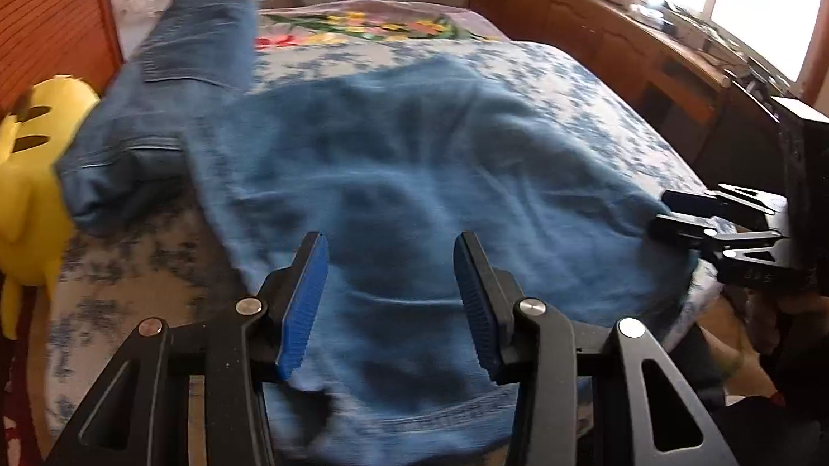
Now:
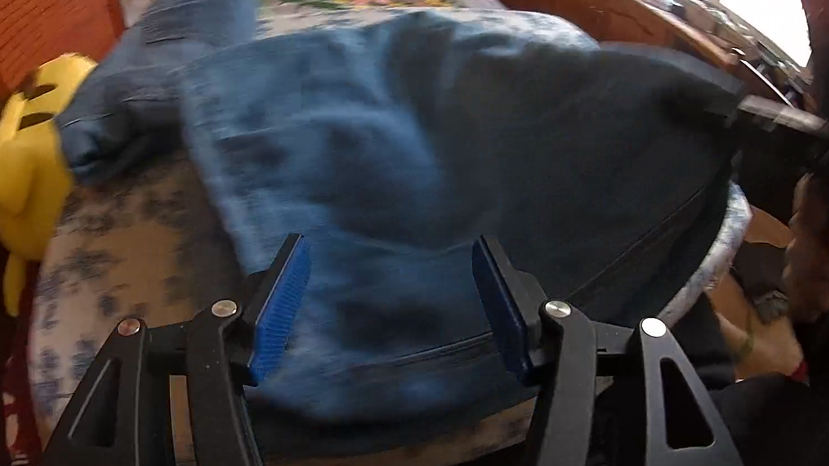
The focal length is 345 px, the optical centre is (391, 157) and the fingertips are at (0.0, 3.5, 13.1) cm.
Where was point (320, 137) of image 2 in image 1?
[332, 197]
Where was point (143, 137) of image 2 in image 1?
[147, 186]
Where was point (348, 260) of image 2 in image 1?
[364, 320]
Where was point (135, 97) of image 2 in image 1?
[140, 146]
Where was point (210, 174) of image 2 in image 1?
[225, 238]
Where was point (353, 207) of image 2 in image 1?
[366, 268]
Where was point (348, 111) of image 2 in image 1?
[360, 169]
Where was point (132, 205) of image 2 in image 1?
[138, 255]
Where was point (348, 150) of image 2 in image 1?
[360, 210]
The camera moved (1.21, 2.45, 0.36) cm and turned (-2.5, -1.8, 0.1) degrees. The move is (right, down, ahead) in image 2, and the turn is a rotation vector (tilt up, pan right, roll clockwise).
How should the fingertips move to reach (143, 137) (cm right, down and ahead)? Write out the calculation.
Same point in image 1: (147, 186)
Lens distortion: too large to triangulate
Depth by eye ≈ 19.0 cm
Right of the camera ≈ -16.8 cm
Down from the camera ≈ -1.3 cm
Offset = (right, down, depth) - fingertips = (-16.8, -1.3, 19.0) - (0.0, 3.5, 13.1) = (-16.8, -4.8, 5.9) cm
Between the fingers? no
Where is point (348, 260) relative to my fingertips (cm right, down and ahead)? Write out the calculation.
Same point in image 1: (364, 320)
Lens distortion: too large to triangulate
Depth by eye ≈ 14.7 cm
Right of the camera ≈ -1.9 cm
Down from the camera ≈ 4.6 cm
Offset = (right, down, depth) - fingertips = (-1.9, 4.6, 14.7) - (0.0, 3.5, 13.1) = (-1.9, 1.1, 1.6) cm
Between the fingers? maybe
